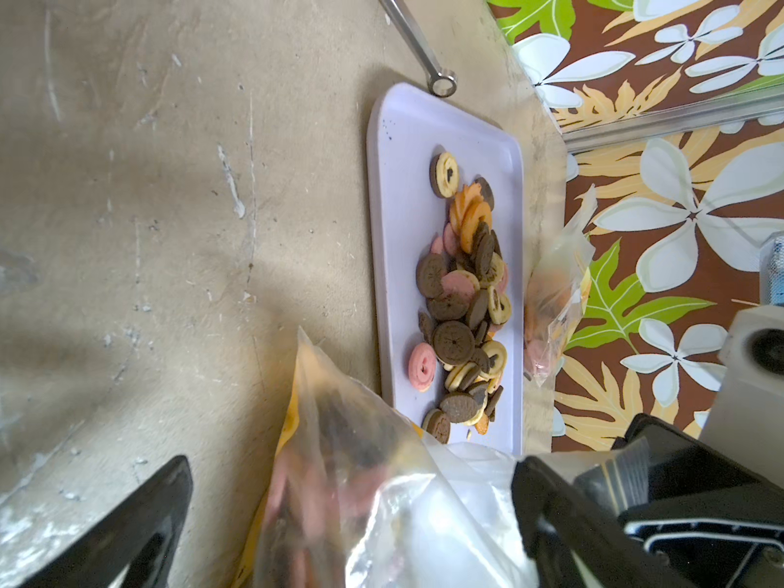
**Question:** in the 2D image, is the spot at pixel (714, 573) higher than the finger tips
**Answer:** no

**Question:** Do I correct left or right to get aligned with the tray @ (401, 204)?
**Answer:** right

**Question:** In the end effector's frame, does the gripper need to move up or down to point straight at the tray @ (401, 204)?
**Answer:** up

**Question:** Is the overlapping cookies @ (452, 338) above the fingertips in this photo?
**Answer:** yes

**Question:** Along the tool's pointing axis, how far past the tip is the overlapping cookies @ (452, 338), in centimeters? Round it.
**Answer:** 14 cm

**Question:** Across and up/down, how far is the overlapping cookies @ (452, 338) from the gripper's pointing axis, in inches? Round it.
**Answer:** 3 in right, then 2 in down

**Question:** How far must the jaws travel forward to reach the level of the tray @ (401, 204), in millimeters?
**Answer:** 153 mm

